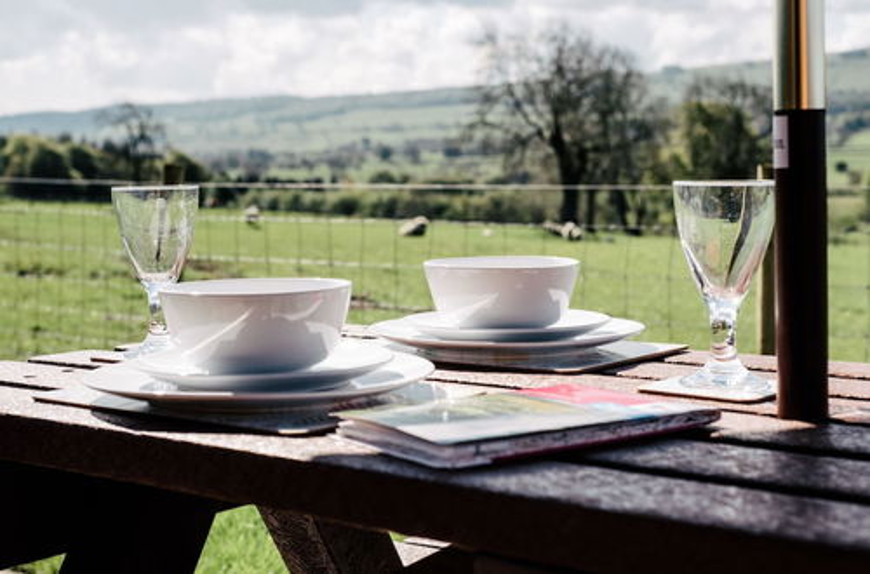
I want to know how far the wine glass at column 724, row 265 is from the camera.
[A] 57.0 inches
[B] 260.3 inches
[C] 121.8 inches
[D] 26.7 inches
A

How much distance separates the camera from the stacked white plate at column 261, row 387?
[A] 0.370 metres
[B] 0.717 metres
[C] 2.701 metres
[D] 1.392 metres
D

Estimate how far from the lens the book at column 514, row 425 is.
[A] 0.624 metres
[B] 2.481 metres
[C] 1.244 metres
C

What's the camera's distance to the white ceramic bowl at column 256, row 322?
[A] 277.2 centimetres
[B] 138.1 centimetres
B

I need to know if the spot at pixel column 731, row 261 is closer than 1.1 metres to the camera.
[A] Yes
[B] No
B

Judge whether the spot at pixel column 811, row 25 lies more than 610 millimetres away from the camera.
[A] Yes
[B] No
A

